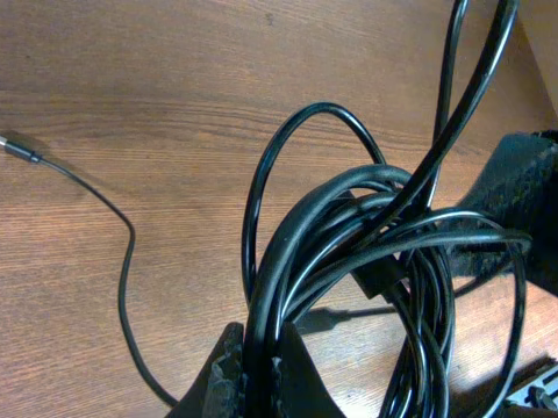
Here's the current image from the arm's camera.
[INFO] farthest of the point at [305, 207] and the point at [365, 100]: point at [365, 100]
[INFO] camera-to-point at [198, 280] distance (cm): 31.0
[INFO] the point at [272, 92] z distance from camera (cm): 41.2
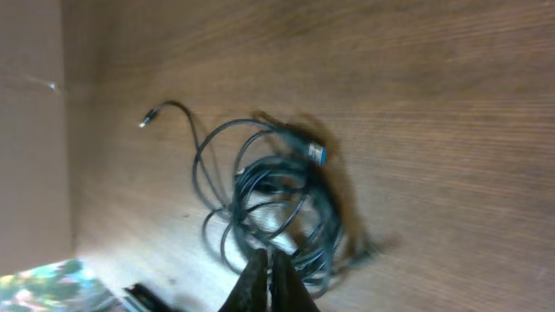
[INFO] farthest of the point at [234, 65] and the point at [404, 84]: point at [234, 65]
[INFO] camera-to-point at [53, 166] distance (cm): 64.7
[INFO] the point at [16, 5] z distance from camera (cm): 58.3
